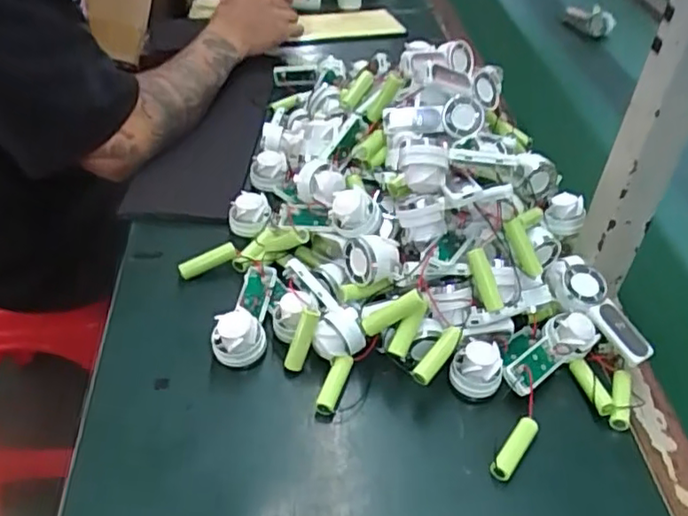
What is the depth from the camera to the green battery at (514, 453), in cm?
45.4
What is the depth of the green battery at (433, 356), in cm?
47.1
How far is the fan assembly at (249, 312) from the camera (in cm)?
51.7
